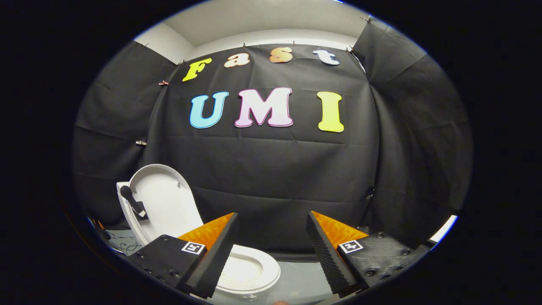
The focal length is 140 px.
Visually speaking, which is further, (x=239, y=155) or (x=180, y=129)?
(x=180, y=129)

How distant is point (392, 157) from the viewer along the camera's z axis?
2.068 ft

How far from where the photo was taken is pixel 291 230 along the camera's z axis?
72.7 cm

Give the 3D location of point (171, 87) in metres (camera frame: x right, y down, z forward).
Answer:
(-1.182, -0.932, 1.043)

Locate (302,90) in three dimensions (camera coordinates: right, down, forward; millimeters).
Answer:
(189, -534, 848)

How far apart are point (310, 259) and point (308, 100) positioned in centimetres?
120.5

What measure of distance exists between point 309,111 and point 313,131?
0.16 meters

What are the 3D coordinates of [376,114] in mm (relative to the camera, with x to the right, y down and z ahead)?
(715, -355, 741)

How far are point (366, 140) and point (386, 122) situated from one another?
0.22 m

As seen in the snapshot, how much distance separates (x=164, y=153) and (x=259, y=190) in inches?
35.69

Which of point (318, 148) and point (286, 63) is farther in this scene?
point (286, 63)

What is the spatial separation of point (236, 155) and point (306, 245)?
79.5 cm

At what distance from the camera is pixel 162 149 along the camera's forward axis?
36.45 inches

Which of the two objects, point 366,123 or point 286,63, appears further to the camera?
point 286,63

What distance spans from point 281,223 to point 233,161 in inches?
20.30

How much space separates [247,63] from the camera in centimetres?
95.6

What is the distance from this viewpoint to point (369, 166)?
2.404ft

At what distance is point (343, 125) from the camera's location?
0.78m

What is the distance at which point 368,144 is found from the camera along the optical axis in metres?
0.75

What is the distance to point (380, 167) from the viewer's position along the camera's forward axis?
711 millimetres

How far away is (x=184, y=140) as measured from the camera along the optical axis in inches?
35.15
